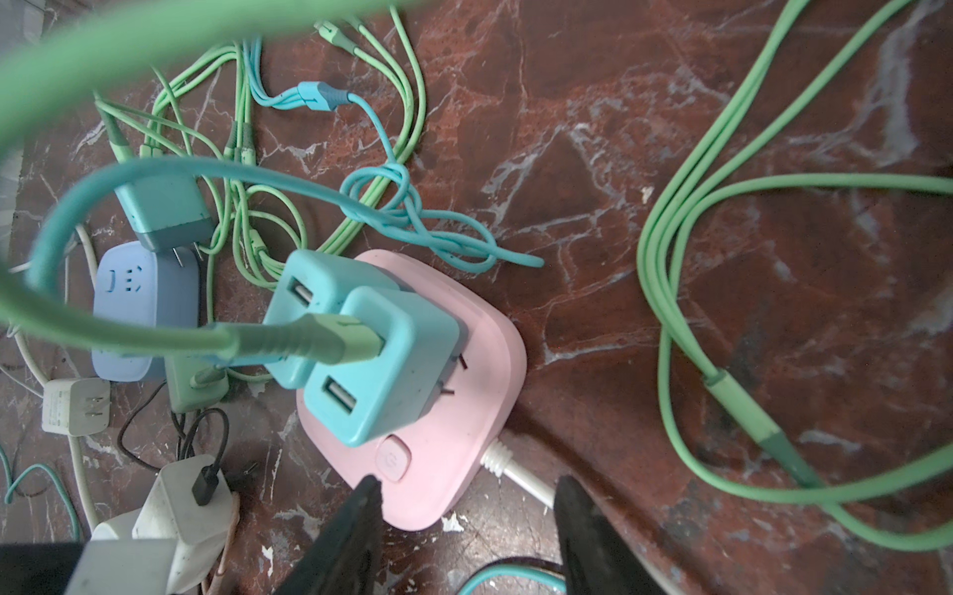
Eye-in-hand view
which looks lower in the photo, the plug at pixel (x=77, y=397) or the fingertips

The fingertips

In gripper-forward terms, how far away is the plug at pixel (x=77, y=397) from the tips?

6.6 inches

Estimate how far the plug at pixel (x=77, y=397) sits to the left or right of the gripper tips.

Left: 13.3 inches

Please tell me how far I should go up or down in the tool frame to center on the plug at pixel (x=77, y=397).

Down: 4.6 inches

